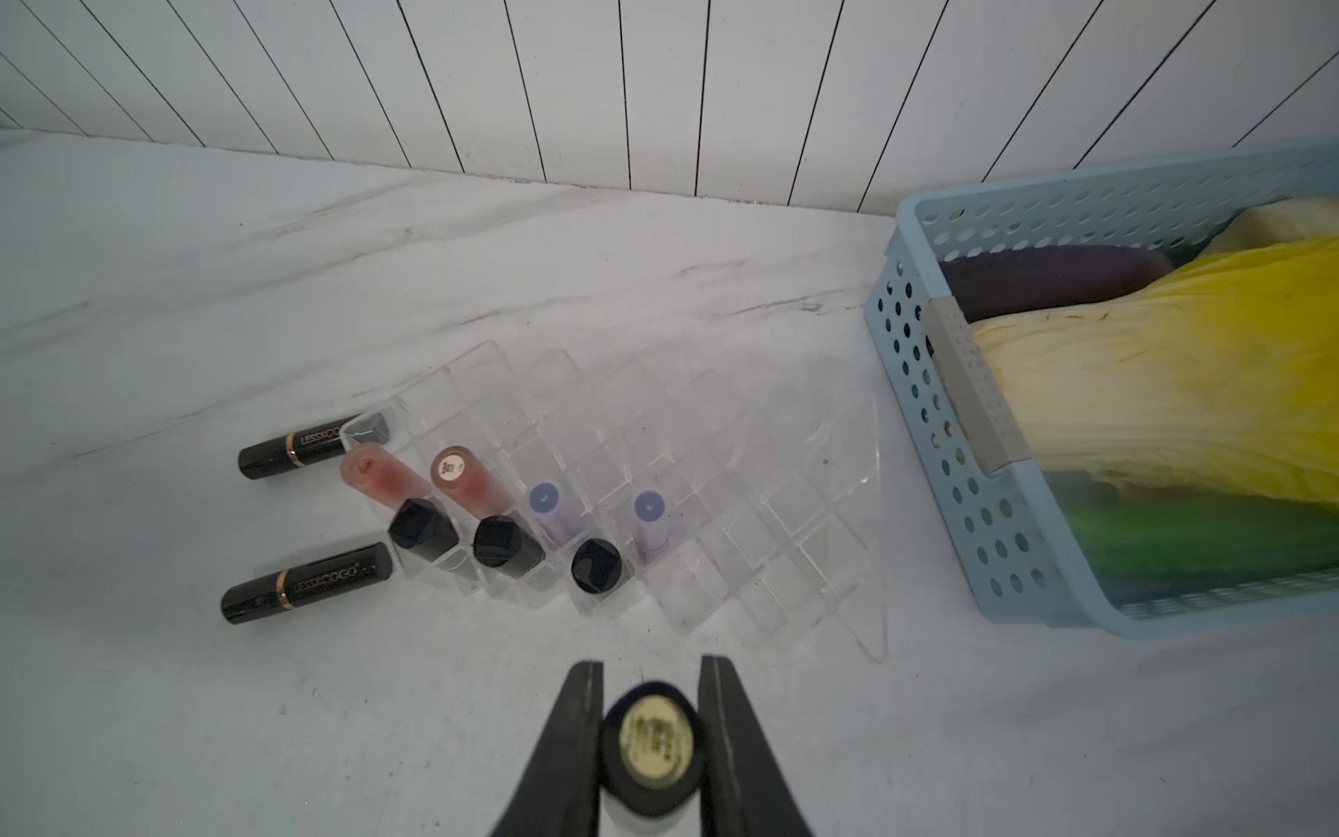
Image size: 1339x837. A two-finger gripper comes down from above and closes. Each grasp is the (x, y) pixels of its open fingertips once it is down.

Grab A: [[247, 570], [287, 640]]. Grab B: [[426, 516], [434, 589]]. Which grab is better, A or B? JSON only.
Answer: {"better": "A", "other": "misses"}

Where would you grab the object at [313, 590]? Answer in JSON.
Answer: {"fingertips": [[315, 626], [317, 549]]}

